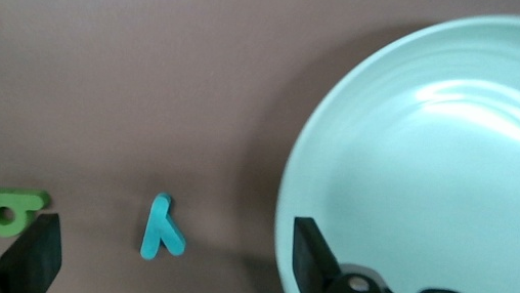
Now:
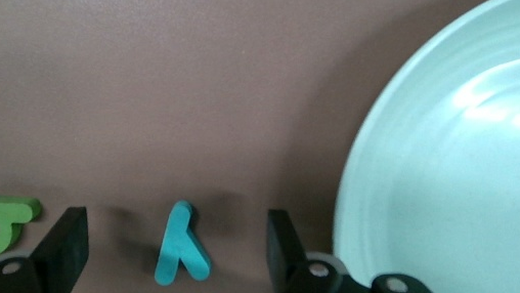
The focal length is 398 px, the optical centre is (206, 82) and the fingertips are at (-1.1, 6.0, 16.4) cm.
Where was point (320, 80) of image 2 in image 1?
[274, 95]
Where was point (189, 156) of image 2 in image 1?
[168, 155]
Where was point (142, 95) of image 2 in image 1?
[130, 107]
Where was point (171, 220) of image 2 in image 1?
[153, 209]
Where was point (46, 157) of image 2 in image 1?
[53, 157]
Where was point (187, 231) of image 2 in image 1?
[166, 216]
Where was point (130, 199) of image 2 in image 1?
[121, 189]
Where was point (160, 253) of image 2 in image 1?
[144, 234]
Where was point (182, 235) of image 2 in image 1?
[162, 220]
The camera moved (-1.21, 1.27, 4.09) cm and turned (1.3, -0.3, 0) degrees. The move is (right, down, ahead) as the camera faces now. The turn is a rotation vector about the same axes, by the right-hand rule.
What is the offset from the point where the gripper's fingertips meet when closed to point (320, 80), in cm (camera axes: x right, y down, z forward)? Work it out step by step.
In image 1: (274, 95)
Lens distortion: small
Corrected for the turn = (274, 95) rotated by (-1.3, 0.3, 0) degrees = (276, 104)
Disparity in x = 276 − 320 = -44 px
Pixels from centre = 276 − 206 = 70 px
Depth = (focal length × move right − pixels from centre × move ahead) ÷ disparity = (398 × (-1.21) − 70 × 4.09) ÷ (-44) = (-481.58 − 286.3) ÷ (-44) = -767.88 ÷ (-44) = 17.5 cm
Right of the camera = (x − centre x) × depth ÷ focal length = (320 − 206) × 17.5 ÷ 398 = 5.0 cm
Down from the camera = (y − centre y) × depth ÷ focal length = (80 − 82) × 17.5 ÷ 398 = -0.1 cm
From the fingertips = (right, down, depth) − fingertips = (5.0, -0.1, 17.5) − (-1.1, 6.0, 16.4) = (6.1, -6.1, 1.1) cm
Is that point where the fingertips would close? no
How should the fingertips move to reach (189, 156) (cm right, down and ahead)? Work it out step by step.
In image 1: (168, 155)
Lens distortion: small
Corrected for the turn = (168, 155) rotated by (-1.3, 0.3, 0) degrees = (170, 164)
Disparity in x = 170 − 189 = -19 px
Pixels from centre = 170 − 206 = -36 px
Depth = (focal length × move right − pixels from centre × move ahead) ÷ disparity = (398 × (-1.21) − (-36) × 4.09) ÷ (-19) = (-481.58 − (-147.24)) ÷ (-19) = -334.34 ÷ (-19) = 17.6 cm
Right of the camera = (x − centre x) × depth ÷ focal length = (189 − 206) × 17.6 ÷ 398 = -0.8 cm
Down from the camera = (y − centre y) × depth ÷ focal length = (156 − 82) × 17.6 ÷ 398 = 3.3 cm
From the fingertips = (right, down, depth) − fingertips = (-0.8, 3.3, 17.6) − (-1.1, 6.0, 16.4) = (0.3, -2.7, 1.2) cm
Is that point where the fingertips would close? no
